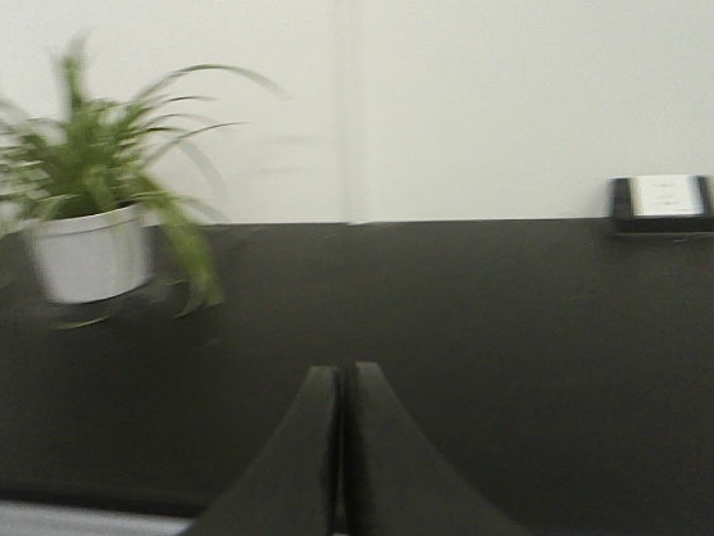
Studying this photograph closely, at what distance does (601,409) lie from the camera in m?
0.567

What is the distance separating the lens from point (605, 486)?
0.481m

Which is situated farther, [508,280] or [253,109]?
[253,109]

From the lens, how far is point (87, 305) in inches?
34.30

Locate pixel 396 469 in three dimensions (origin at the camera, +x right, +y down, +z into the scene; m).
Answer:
(0.005, 0.026, 0.081)

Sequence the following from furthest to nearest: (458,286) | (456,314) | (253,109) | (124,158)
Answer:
(253,109) → (124,158) → (458,286) → (456,314)

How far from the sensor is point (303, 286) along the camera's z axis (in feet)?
2.853

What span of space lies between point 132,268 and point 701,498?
72.4cm

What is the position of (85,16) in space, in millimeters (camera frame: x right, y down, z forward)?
(-497, -461, 1137)

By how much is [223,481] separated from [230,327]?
27.2 centimetres

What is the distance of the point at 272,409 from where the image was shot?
60.8cm

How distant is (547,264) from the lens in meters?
0.873

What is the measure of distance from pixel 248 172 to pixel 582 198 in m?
0.603

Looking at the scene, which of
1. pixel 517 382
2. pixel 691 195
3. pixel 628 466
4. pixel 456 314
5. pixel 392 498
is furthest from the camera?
pixel 691 195

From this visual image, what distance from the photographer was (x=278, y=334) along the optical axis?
745 mm

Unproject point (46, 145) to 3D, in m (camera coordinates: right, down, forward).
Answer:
(-0.425, -0.168, 0.856)

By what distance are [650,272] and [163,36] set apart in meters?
0.889

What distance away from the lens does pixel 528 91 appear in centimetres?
103.5

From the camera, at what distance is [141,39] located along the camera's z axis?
3.714 ft

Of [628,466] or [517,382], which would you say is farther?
[517,382]

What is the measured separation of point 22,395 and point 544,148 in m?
0.847

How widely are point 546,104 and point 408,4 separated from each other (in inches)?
10.94

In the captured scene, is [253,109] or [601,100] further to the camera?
[253,109]
